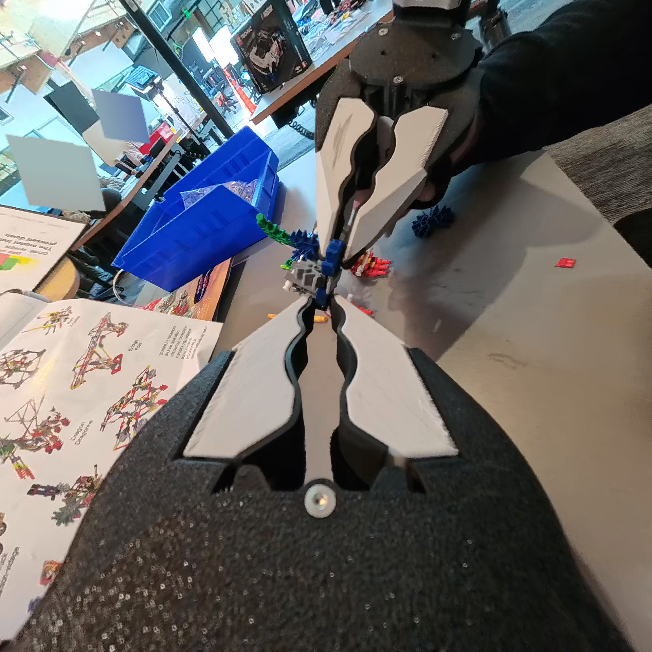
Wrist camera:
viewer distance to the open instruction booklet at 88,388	0.176 m
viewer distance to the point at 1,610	0.129 m
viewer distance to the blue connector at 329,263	0.140 m
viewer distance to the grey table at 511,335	0.179 m
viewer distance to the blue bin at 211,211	0.401 m
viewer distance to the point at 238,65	4.632 m
